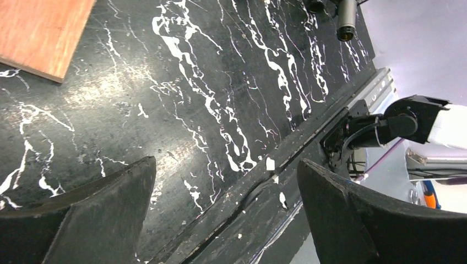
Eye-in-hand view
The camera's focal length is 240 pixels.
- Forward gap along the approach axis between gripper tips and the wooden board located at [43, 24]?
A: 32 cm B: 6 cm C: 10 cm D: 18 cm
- C: 10 cm
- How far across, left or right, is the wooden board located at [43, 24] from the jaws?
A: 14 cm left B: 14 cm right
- A: 14 cm left
